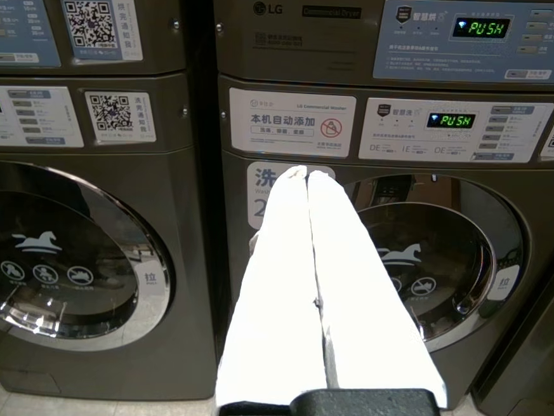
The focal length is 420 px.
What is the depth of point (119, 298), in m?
0.977
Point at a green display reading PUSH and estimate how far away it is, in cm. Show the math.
Pixel: (441, 120)
Opposite edges: (428, 120), (473, 121)
Apparent span = sqrt((473 - 428)^2 + (121 - 120)^2) = 45 px
Physical span ≈ 7.2 cm
Distance from the camera = focal length * physical span / apparent span = 420 * 7.2 / 45 = 67.2 cm
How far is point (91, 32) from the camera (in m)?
0.599
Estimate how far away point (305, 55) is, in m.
0.600
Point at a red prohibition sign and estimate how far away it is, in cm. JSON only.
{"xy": [331, 125], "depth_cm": 66.6}
